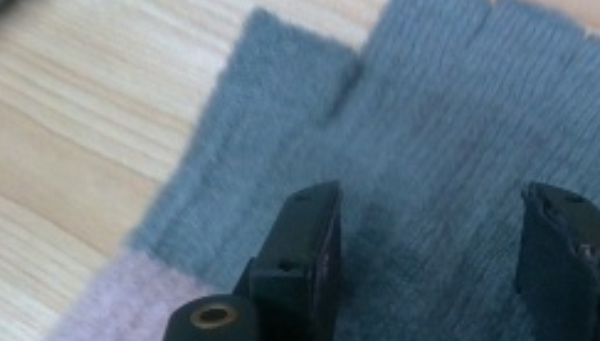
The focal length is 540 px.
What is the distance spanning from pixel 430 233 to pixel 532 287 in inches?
1.24

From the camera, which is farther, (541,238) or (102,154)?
(102,154)

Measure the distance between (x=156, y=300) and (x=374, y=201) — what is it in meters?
0.054

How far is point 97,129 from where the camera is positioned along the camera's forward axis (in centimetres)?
14.8

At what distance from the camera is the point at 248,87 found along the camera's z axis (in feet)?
0.472

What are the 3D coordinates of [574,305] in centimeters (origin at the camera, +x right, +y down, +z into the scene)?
(3.9, 1.9, 7.1)

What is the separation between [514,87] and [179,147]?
0.084 meters

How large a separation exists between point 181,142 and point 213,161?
11mm

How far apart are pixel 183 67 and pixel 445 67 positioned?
6.9cm

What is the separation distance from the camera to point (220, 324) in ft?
0.224

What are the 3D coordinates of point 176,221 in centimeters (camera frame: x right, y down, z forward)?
(-2.9, 1.2, 13.2)

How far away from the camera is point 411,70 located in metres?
0.134

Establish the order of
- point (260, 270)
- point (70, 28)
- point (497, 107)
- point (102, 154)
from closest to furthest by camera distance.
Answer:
point (260, 270) < point (497, 107) < point (102, 154) < point (70, 28)

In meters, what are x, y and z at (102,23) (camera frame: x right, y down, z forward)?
(-0.054, -0.041, 0.163)

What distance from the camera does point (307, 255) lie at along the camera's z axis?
76 mm

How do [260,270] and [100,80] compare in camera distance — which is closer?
[260,270]

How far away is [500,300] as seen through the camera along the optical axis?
0.352 feet

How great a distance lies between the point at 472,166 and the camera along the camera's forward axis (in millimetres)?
119

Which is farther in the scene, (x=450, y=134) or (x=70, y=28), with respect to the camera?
(x=70, y=28)

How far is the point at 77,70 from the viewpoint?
157 millimetres

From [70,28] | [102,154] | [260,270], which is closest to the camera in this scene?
[260,270]

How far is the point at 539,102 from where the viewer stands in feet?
0.396
